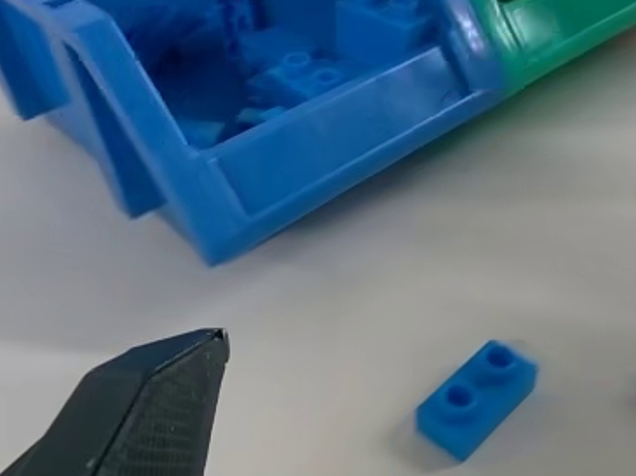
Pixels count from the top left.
**Which side edge, left or right, would the green block located at <558, 2> leave the frame through if it took the longest horizontal path out?**
Left.

**Someone directly in front of the camera, looking back at it, wants to face the blue block located at <469, 407>. Should they turn left or right?**
Left.

